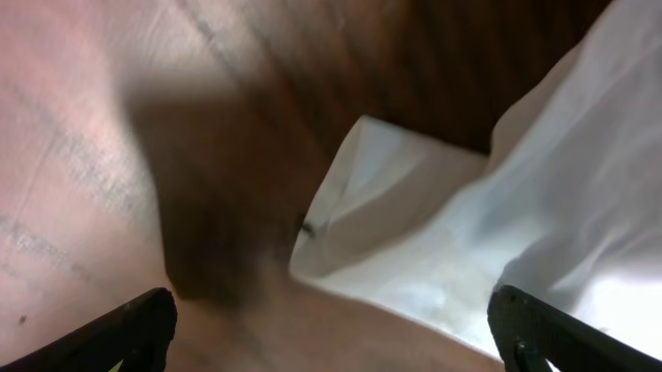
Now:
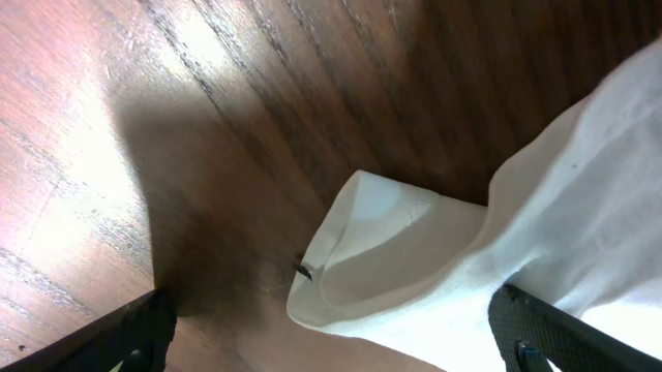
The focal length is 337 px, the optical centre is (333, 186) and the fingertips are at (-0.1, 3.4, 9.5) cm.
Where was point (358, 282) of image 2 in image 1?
[362, 238]
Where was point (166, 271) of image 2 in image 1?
[167, 233]
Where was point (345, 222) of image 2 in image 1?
[348, 174]
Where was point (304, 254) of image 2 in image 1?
[307, 213]
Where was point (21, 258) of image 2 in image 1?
[19, 222]
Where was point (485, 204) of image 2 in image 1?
[488, 152]
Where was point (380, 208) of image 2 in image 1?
[383, 156]
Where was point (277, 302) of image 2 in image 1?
[279, 263]
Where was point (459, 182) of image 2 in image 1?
[463, 128]
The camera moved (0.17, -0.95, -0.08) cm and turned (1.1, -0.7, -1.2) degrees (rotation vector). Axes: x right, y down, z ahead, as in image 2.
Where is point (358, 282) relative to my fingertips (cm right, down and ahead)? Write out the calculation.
In image 1: (362, 238)
Lens distortion: small
With the camera's turn undone = (362, 238) rotated by (-1.1, 0.7, 1.2) degrees = (365, 245)
Parallax in y = 245 - 282 = -37 px
Pixels from centre = 245 - 186 = 59 px
Depth = (focal length * move down - pixels from centre * move ahead) / parallax = (337 * (-0.95) - 59 * (-0.08)) / (-37) = (-320.15 - (-4.72)) / (-37) = -315.43 / (-37) = 8.5 cm
Right of the camera = (x - centre x) * depth / focal length = (358 - 333) * 8.5 / 337 = 0.6 cm
Down from the camera = (y - centre y) * depth / focal length = (282 - 186) * 8.5 / 337 = 2.4 cm
Offset = (right, down, depth) - fingertips = (0.6, 2.4, 8.5) - (-0.1, 3.4, 9.5) = (0.7, -1.0, -1.0) cm
If I closed now, would that point be between the fingertips? maybe
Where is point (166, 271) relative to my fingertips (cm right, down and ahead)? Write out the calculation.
In image 1: (167, 233)
Lens distortion: small
With the camera's turn undone = (167, 233) rotated by (-1.1, 0.7, 1.2) degrees = (171, 236)
Parallax in y = 236 - 271 = -35 px
Pixels from centre = 236 - 186 = 50 px
Depth = (focal length * move down - pixels from centre * move ahead) / parallax = (337 * (-0.95) - 50 * (-0.08)) / (-35) = (-320.15 - (-4)) / (-35) = -316.15 / (-35) = 9.0 cm
Right of the camera = (x - centre x) * depth / focal length = (166 - 333) * 9.0 / 337 = -4.5 cm
Down from the camera = (y - centre y) * depth / focal length = (271 - 186) * 9.0 / 337 = 2.3 cm
Offset = (right, down, depth) - fingertips = (-4.5, 2.3, 9.0) - (-0.1, 3.4, 9.5) = (-4.4, -1.1, -0.5) cm
If I closed now, would that point be between the fingertips? maybe
